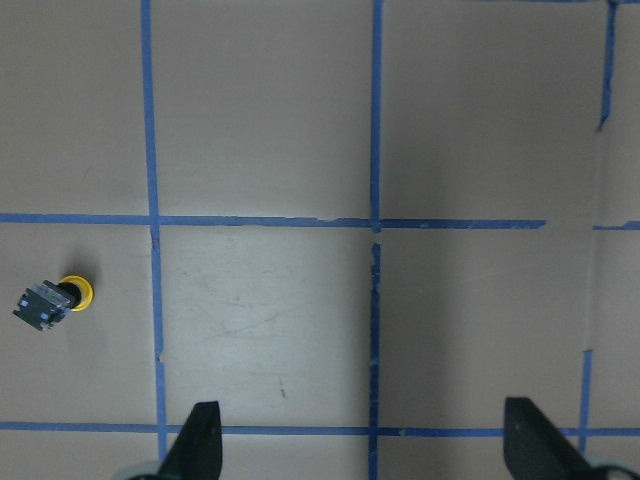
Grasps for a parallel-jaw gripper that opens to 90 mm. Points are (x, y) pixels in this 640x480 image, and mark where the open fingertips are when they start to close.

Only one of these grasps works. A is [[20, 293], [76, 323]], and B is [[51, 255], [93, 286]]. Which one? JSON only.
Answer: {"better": "A", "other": "misses"}

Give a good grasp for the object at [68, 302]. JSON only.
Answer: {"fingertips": [[15, 284], [87, 319]]}

